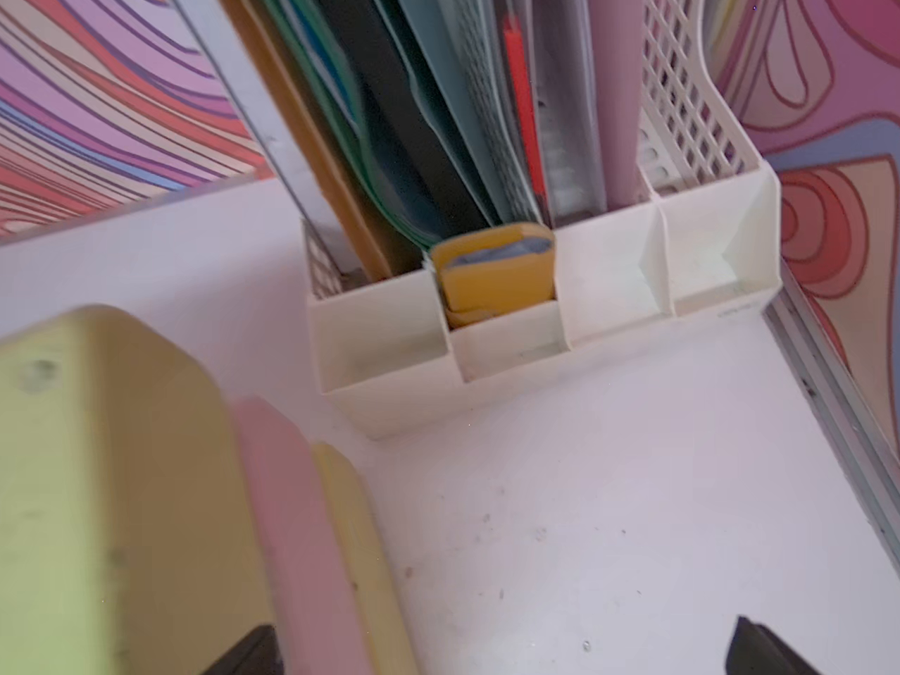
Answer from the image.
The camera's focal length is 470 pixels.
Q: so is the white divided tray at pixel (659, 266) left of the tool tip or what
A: No.
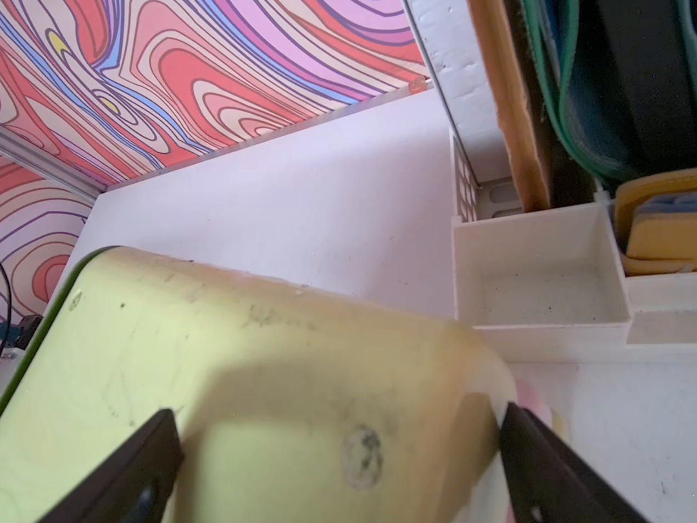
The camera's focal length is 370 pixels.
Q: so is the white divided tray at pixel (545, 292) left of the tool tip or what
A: No.
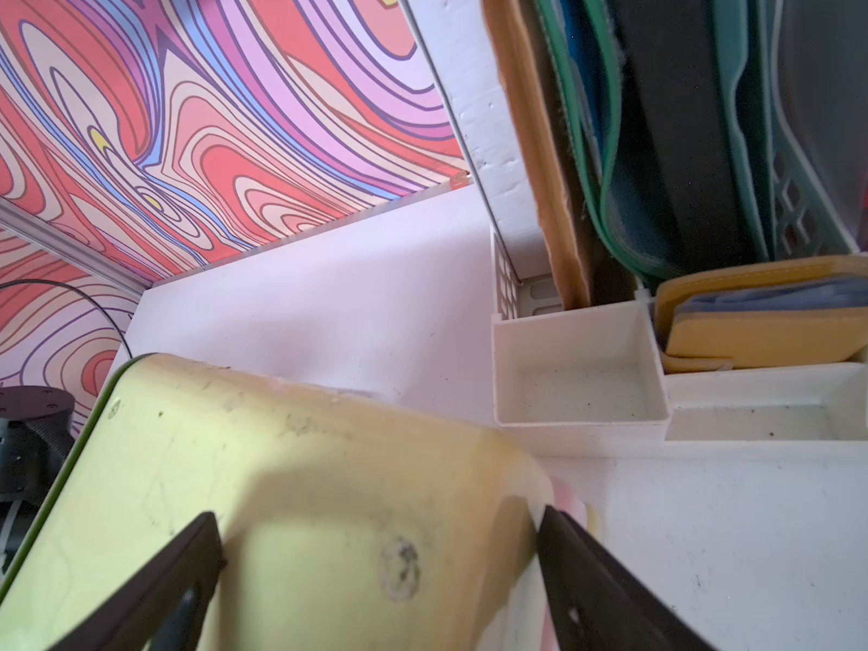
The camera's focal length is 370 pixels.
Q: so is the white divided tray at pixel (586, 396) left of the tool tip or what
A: No.
